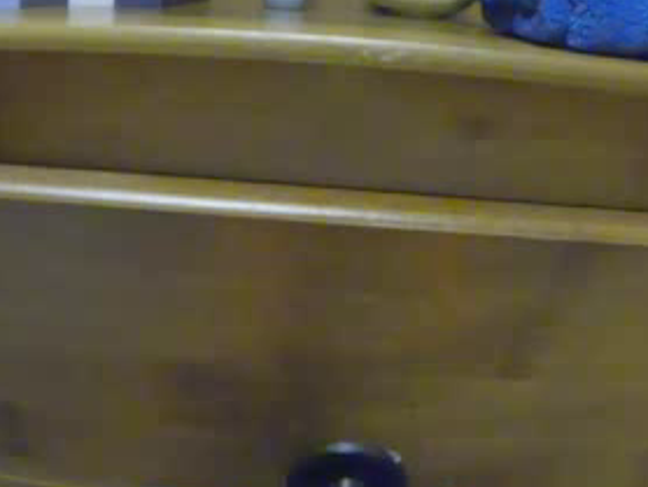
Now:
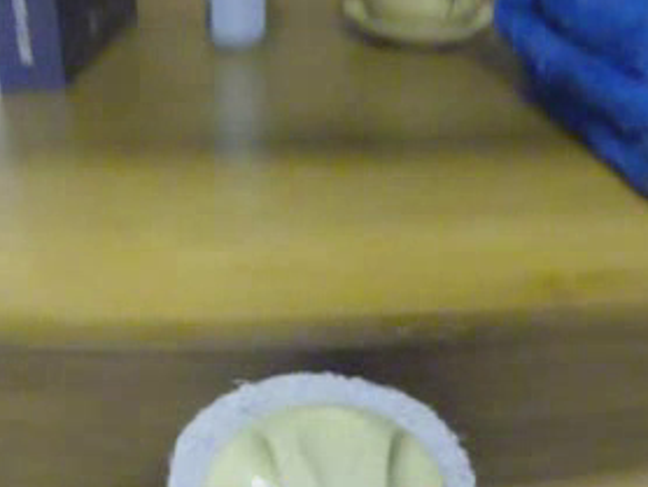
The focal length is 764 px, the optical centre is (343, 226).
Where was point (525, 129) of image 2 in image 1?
[475, 33]
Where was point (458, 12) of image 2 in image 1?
out of view
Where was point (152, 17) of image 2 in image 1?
out of view
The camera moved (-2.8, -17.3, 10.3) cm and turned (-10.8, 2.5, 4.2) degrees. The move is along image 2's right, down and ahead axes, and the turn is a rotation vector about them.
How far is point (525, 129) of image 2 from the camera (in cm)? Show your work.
Same point in image 1: (475, 33)
Lens distortion: too large to triangulate
Depth by eye ~ 30.9 cm
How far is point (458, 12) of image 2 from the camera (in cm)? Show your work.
Same point in image 1: out of view, so can't triangulate
Depth by eye ~ 38.3 cm
